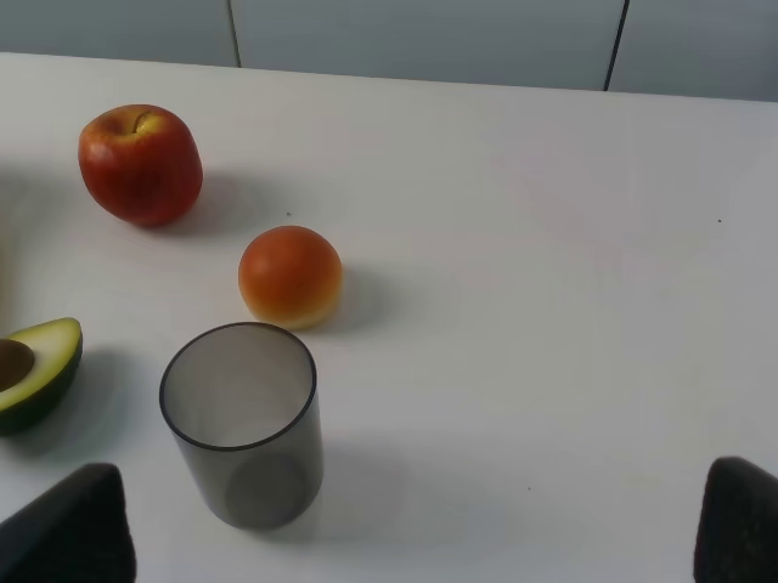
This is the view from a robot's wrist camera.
### What's the distance between the gripper's fingertips and the grey translucent cup located at x=244, y=419 (centimetres)?
About 29 cm

